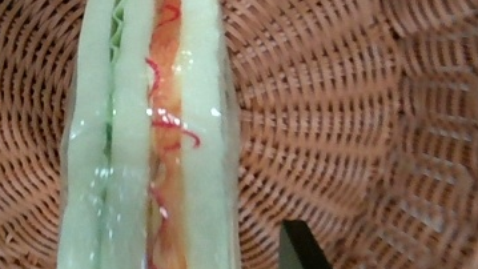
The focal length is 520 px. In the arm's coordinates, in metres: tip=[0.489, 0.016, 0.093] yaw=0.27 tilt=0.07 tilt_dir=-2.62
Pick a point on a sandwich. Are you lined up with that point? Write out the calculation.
Sandwich: at (148, 171)
Going straight down, the gripper lands at: (139, 234)
Offset right in the picture ≈ 0.004 m
Offset up in the picture ≈ 0.025 m
Picture right, in the arm's axes = (cos(yaw), sin(yaw)) = (cos(0.27), sin(0.27)) = (0.964, 0.267)
Picture up, in the arm's axes = (-sin(yaw), cos(yaw)) = (-0.267, 0.964)
Move = offset right × picture right + offset up × picture up = 0.004 × (0.964, 0.267) + 0.025 × (-0.267, 0.964) = (-0.003, 0.025) m
Target = tip + move = (0.489, 0.016) + (-0.003, 0.025) = (0.486, 0.041) m
Length of the move = √((-0.003)² + 0.025²) = 0.025 m
Lined up (within 0.02 m)? 0.025 ≥ 0.02, so no
